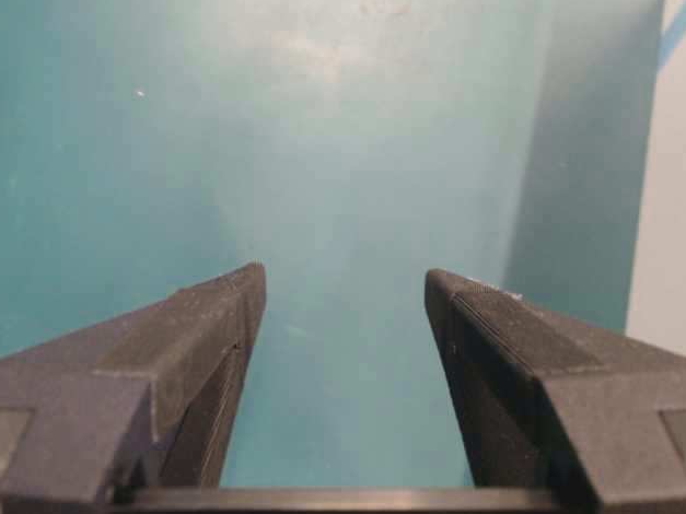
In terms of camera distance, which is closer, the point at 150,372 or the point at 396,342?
the point at 150,372

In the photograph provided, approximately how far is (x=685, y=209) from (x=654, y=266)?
0.024 m

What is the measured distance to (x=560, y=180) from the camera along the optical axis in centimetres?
22.6

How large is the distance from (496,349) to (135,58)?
18.9cm

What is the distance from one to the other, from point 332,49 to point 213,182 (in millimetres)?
65

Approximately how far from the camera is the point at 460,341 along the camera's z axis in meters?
0.120

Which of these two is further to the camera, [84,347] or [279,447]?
[279,447]

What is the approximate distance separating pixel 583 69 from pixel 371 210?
93 mm

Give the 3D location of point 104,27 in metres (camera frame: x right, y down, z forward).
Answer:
(-0.084, -0.081, 0.244)

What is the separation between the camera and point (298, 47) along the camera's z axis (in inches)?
9.56

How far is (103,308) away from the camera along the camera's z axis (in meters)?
0.206

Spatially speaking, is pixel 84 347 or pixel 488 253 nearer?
pixel 84 347

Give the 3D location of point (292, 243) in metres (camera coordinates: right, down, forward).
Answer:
(-0.016, -0.004, 0.216)

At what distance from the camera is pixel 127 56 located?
0.786ft

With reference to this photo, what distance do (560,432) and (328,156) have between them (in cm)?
16.4

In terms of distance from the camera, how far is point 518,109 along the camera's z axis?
23.5cm

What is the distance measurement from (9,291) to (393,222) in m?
0.119

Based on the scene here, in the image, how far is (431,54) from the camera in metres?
0.243

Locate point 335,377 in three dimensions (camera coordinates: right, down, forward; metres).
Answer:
(-0.002, 0.035, 0.201)

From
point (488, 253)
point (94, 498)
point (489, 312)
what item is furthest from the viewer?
point (488, 253)

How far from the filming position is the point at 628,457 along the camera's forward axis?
68mm

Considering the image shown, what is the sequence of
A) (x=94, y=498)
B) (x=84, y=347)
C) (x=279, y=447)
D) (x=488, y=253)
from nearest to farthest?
(x=94, y=498) → (x=84, y=347) → (x=279, y=447) → (x=488, y=253)

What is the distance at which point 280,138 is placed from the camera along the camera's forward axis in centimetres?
22.9
